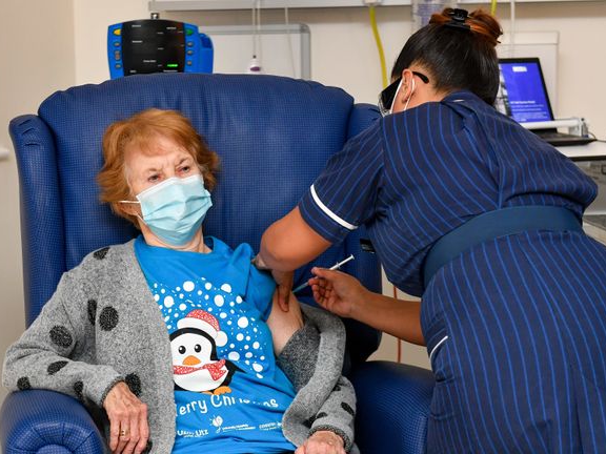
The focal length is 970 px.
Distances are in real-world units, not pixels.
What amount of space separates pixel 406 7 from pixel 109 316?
199 cm

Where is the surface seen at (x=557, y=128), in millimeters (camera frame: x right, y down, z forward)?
(813, -315, 3126)

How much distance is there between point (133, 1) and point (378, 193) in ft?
6.74

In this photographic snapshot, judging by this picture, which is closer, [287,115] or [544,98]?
[287,115]

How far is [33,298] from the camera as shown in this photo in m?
1.82

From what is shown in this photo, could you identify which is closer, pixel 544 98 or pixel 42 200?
pixel 42 200

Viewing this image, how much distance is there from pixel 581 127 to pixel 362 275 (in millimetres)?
1321

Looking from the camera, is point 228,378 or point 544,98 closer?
point 228,378

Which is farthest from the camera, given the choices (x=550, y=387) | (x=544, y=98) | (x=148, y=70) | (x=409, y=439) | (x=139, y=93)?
(x=544, y=98)

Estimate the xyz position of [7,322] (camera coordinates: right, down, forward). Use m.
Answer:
(-0.83, 0.27, 2.69)

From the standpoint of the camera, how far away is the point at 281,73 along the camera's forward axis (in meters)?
3.33

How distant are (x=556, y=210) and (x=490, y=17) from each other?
0.36 meters

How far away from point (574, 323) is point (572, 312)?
0.02 metres

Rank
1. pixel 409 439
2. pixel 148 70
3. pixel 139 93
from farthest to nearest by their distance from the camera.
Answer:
pixel 148 70 > pixel 139 93 > pixel 409 439

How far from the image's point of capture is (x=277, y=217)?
196 cm

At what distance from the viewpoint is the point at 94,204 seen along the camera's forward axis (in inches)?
74.3

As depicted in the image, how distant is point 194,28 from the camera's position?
2.38 meters

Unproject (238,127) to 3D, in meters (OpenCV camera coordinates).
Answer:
(-0.13, -0.20, 1.96)

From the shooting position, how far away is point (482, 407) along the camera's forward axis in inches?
53.4

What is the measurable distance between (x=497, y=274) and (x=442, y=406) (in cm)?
22

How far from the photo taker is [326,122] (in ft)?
6.59

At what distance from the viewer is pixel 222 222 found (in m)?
1.94

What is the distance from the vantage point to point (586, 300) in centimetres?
136
